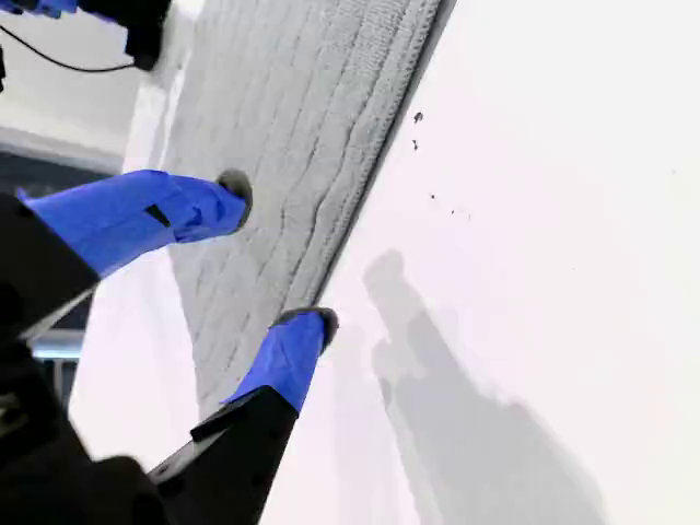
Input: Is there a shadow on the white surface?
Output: Yes, a grey shadow falls across the white surface.
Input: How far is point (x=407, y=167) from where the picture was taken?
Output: Its depth is about 15.6 cm.
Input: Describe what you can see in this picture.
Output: A grey ribbed cloth lies on a bright white surface, with a few small dark specks beside it. Two gripper fingers wrapped in blue tape reach in from the left, and a shadow falls on the surface. Another part with blue and black on it and a dark cable are visible at the top left.
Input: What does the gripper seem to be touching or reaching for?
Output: The grey ribbed cloth
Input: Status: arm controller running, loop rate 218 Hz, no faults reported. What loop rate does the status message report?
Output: The reported loop rate is 218 Hz.
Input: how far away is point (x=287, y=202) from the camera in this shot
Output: It's about 22.2 cm away.
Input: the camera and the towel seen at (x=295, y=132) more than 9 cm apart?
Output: yes
